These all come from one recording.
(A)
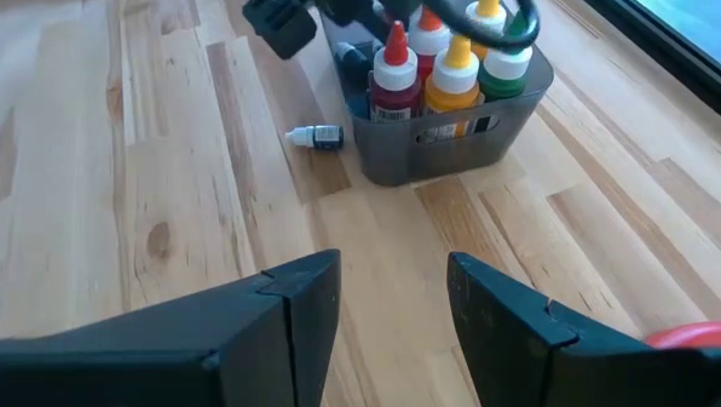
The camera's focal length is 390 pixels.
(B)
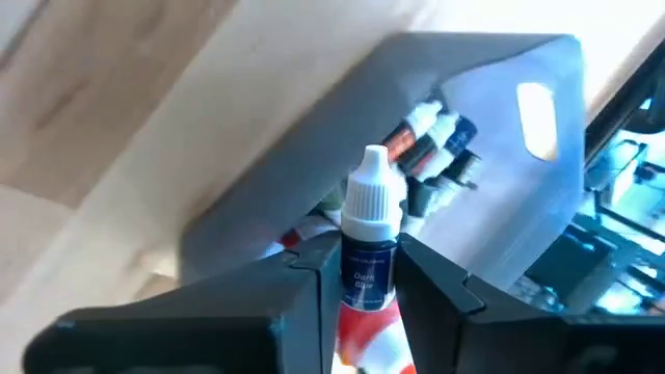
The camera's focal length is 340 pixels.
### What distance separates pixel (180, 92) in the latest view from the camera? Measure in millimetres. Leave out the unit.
137

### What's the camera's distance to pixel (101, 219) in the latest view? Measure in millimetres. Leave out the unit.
144

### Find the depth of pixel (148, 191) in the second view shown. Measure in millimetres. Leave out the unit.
148

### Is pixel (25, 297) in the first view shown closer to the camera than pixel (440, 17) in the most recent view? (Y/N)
N.

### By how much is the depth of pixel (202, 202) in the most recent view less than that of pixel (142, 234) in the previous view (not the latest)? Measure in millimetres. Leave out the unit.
135

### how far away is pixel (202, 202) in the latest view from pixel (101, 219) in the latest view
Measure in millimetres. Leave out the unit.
42

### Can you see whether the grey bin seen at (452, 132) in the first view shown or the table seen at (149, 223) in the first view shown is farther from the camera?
table

